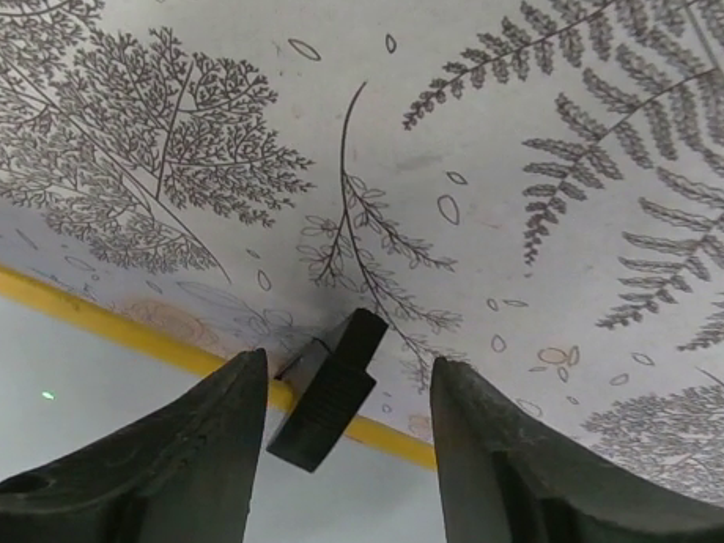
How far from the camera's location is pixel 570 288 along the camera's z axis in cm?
14.9

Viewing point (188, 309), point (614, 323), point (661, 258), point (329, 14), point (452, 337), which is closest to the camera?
point (329, 14)

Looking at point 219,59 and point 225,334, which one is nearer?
point 219,59

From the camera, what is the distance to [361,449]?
17.7cm

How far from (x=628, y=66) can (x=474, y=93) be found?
0.024 meters

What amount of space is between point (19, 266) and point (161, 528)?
14.7cm

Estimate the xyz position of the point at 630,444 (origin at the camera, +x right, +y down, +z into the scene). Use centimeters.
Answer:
(8.2, 5.3, 20.6)

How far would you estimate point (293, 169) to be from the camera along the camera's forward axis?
0.138m

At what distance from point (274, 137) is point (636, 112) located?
65 millimetres

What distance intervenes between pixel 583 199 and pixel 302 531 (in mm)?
111

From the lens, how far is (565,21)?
99 millimetres

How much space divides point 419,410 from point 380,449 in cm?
4.5

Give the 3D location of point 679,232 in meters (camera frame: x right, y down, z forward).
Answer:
(0.060, -0.007, 0.128)

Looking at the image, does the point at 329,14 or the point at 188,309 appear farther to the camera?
the point at 188,309

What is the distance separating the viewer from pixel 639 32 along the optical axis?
0.098 meters

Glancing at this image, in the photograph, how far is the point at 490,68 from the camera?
0.354ft

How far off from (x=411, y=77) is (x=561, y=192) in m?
0.036

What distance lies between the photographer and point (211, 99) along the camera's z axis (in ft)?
0.418

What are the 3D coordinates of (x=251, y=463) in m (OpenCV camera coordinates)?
(-0.025, 0.043, 0.149)

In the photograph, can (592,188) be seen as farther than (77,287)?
No

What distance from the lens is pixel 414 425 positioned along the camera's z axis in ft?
0.754

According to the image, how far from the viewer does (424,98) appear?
0.116 metres

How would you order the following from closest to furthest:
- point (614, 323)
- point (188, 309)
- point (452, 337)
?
point (614, 323)
point (452, 337)
point (188, 309)
